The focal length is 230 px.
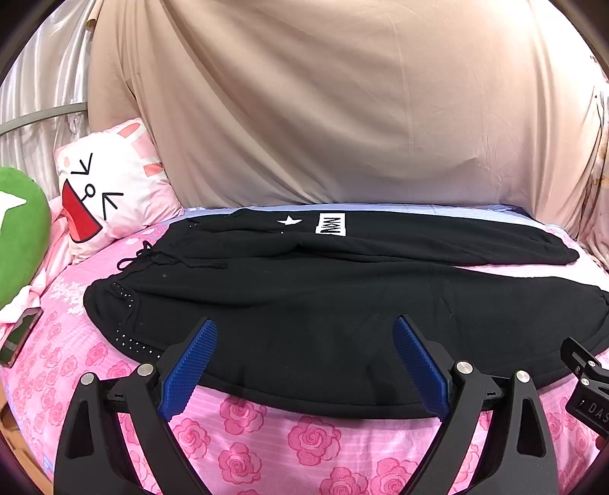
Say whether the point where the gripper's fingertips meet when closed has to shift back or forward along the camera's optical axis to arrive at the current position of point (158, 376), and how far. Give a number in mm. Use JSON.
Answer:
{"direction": "back", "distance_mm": 68}

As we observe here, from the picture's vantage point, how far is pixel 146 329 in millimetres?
190

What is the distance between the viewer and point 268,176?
51.0 cm

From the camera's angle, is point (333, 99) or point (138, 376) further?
point (333, 99)

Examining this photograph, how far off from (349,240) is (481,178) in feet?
1.254

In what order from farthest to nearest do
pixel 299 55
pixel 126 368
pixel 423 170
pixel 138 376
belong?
pixel 423 170
pixel 299 55
pixel 126 368
pixel 138 376

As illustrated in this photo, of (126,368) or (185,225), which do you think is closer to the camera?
(126,368)

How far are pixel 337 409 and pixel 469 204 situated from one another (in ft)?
1.719

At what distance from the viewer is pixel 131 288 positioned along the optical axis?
0.239 metres

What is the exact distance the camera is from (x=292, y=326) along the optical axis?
0.648 feet

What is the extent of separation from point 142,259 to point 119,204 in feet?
0.815

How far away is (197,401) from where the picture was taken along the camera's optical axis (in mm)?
136

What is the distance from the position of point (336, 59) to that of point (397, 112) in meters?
0.153

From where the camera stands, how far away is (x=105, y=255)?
0.373 metres

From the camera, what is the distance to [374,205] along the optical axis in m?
0.501

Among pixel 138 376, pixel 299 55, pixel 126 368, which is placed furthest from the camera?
pixel 299 55

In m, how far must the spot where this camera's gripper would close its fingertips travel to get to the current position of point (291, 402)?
0.067

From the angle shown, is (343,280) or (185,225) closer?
(343,280)

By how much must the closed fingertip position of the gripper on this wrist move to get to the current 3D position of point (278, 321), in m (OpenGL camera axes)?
(-0.024, -0.027, -0.072)

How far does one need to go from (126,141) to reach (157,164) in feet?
0.384

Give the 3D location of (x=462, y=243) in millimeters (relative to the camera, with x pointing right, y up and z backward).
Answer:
(224, 12, -280)

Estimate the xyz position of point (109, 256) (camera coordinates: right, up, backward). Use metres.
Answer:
(-0.415, -0.008, -0.365)

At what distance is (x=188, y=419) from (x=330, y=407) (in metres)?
0.102

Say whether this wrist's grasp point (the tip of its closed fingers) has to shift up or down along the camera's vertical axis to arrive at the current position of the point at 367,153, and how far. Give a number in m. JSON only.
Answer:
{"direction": "up", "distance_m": 0.234}

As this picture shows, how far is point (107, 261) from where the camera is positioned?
344mm

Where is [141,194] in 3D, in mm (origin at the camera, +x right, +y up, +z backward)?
(-408, 144, -466)

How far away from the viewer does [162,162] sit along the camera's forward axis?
1.673ft
